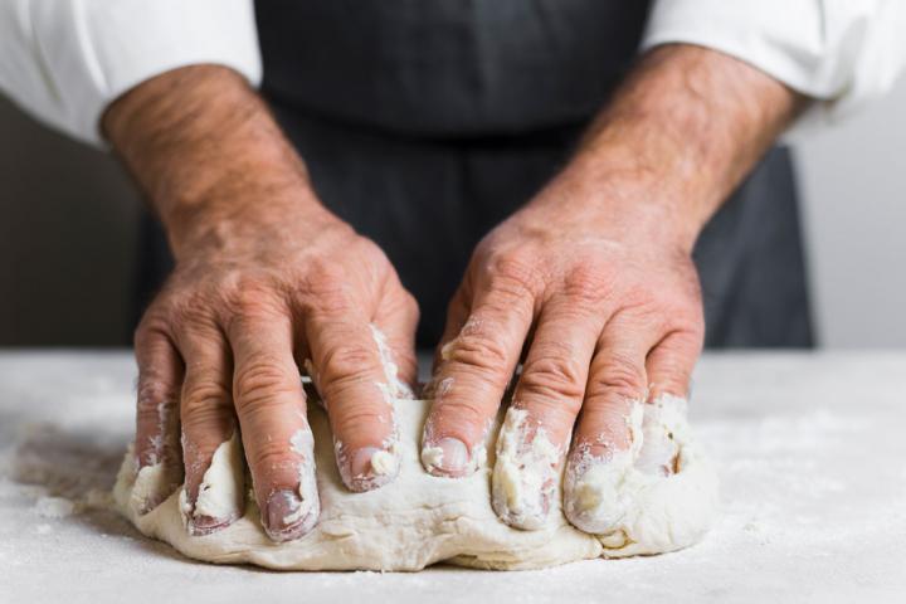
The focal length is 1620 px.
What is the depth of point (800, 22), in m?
0.802
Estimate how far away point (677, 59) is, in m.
0.789
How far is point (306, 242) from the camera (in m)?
0.673
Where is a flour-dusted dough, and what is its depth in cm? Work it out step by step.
Pixel: (442, 515)
Edges: (120, 510), (714, 510)
Apparent size = 714 − 120 = 594 px
True size ≈ 22.5 cm
Depth = focal length × true size ÷ apparent size = 1620 × 22.5 ÷ 594 = 61.4 cm
